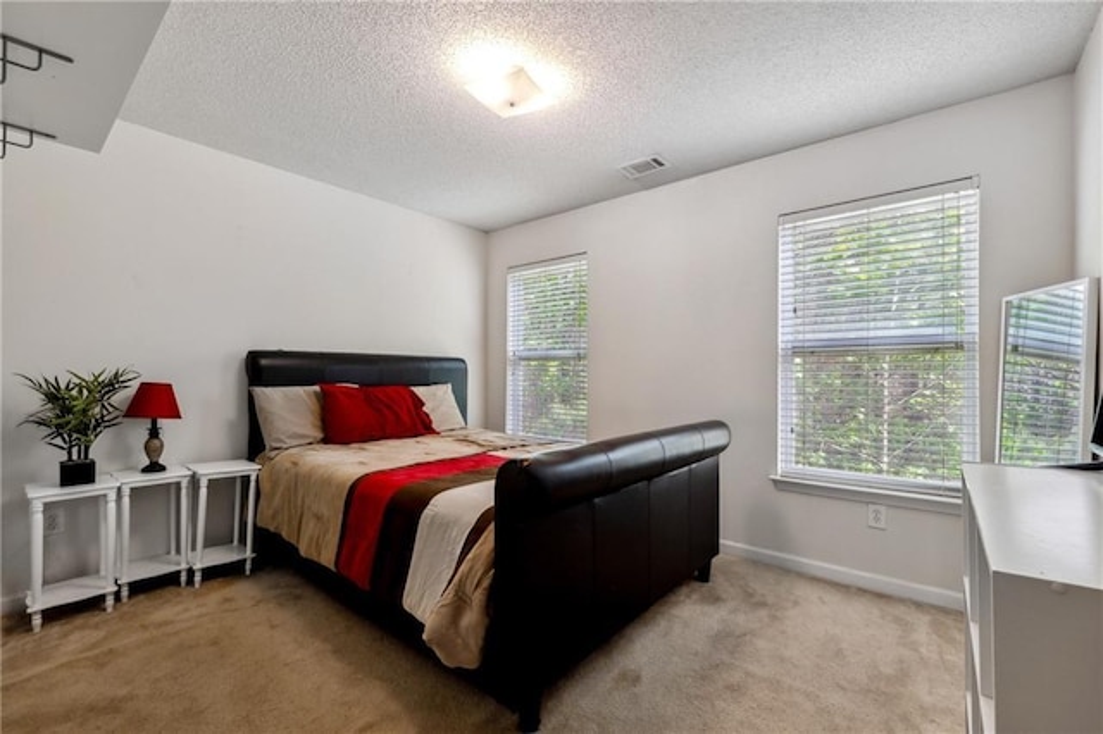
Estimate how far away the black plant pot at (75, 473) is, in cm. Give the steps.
Edge pixels: (58, 473), (96, 473)
Real size: about 17.0 cm
Apparent size = 96 - 58 = 38 px
Focal length: about 490 px
Distance from the camera = focal length * real size / apparent size = 490 * 17.0 / 38 = 219.2 cm
